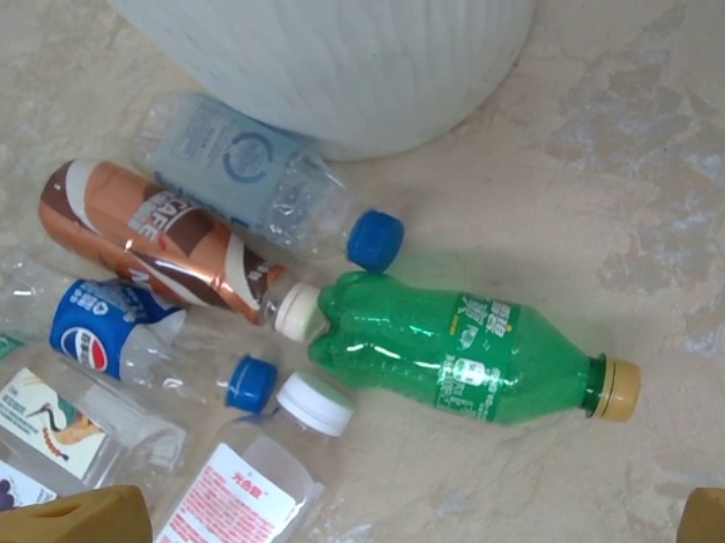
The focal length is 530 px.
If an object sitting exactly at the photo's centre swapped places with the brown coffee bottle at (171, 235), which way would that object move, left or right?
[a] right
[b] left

b

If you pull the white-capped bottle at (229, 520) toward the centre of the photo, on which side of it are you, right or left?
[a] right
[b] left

a

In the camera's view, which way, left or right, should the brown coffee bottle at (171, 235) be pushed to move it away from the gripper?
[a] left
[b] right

a

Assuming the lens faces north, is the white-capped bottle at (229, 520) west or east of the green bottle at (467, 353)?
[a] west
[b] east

a

